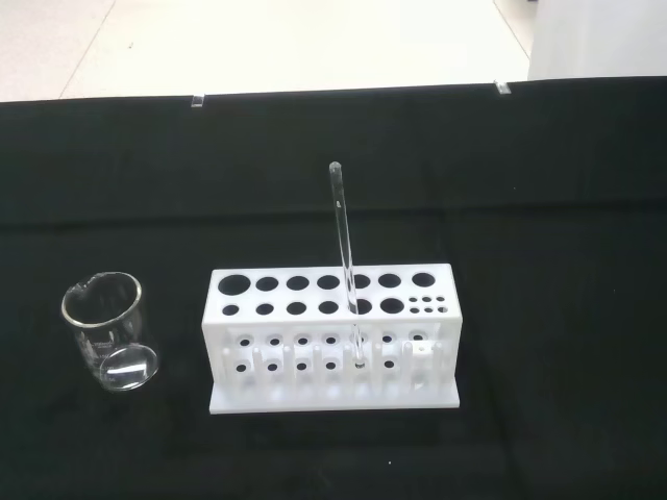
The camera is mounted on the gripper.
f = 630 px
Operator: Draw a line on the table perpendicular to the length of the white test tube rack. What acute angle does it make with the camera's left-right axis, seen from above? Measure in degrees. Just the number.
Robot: 89
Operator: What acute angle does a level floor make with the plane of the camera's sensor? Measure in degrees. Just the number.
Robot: 49
